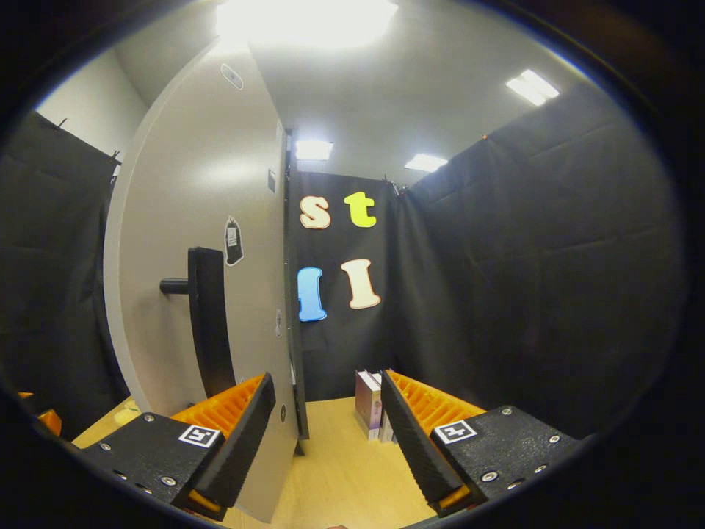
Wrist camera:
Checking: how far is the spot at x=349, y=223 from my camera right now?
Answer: roughly 49.1 in
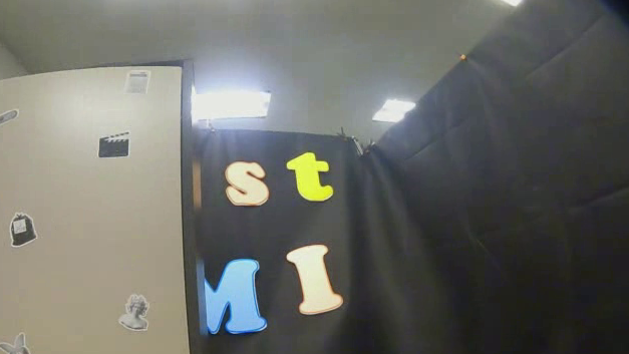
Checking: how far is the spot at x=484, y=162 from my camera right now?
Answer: roughly 30.5 in
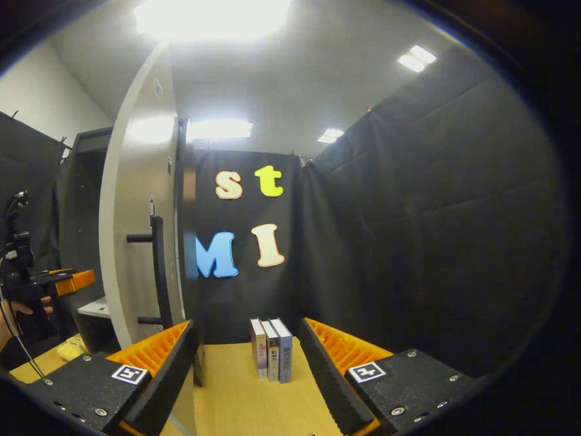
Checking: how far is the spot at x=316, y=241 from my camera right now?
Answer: roughly 45.9 in
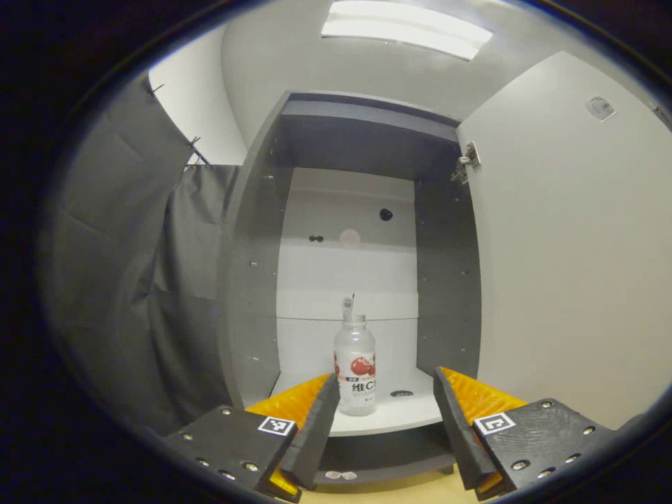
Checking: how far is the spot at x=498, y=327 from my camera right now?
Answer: roughly 9.5 in
